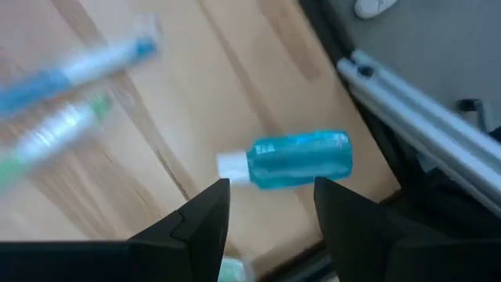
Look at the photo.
The true width of the small blue bottle is 34 millimetres.
The true length of the small blue bottle, not its pixel size, is 91 millimetres.
The depth of the white cap is 175 millimetres.
The Euclidean distance from the small blue bottle seen at (284, 161) to the white cap seen at (232, 160) measures 36 millimetres.
The small blue bottle lies at roughly 166 millimetres from the camera.
